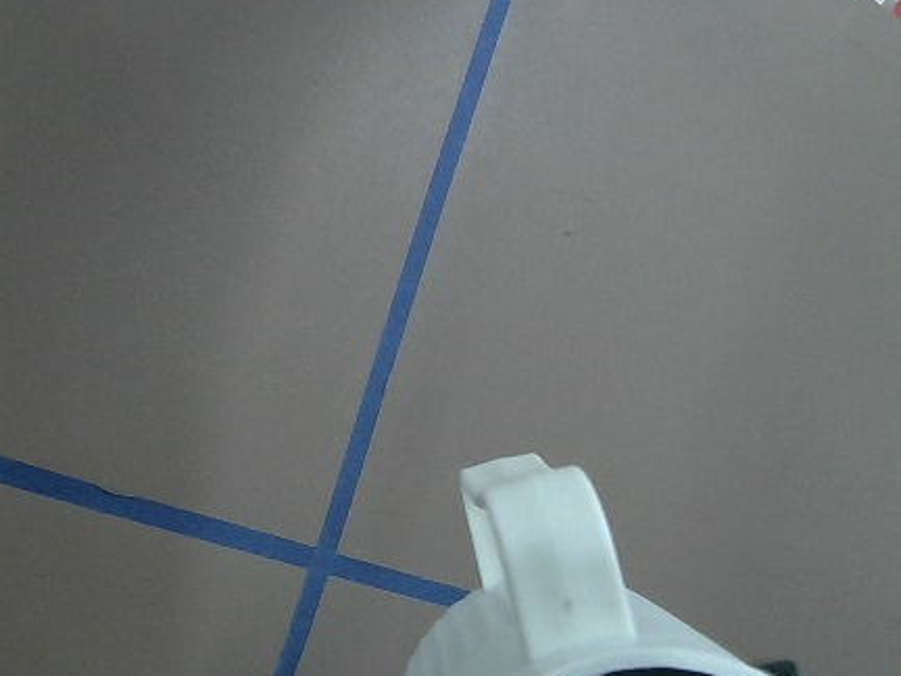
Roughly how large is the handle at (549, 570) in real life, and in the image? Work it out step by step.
Actual size: about 3.8 cm
Opposite edges: (524, 456), (568, 649)
Size in the image = sqrt((568 - 524)^2 + (649 - 456)^2) = 198 px
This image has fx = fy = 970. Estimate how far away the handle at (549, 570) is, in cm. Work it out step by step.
Depth = focal length * actual size / size in the image = 970 * 3.8 / 198 = 18.6 cm
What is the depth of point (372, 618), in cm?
43.7
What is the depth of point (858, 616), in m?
0.565
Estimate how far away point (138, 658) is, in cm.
39.4
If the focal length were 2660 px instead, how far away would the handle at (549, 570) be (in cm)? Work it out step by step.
Depth = focal length * actual size / size in the image = 2660 * 3.8 / 198 = 51.1 cm
